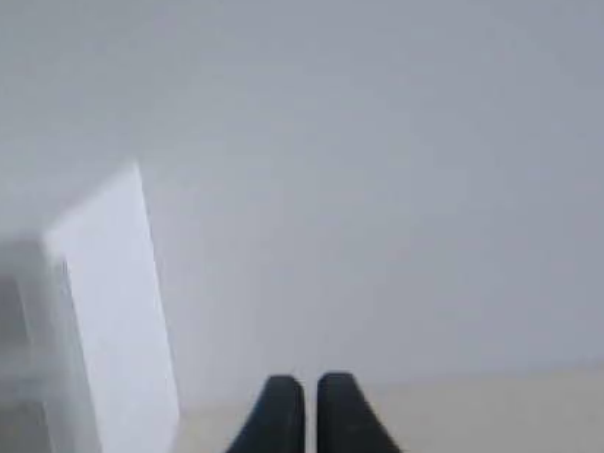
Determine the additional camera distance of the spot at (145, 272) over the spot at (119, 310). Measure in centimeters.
9.8 cm more distance.
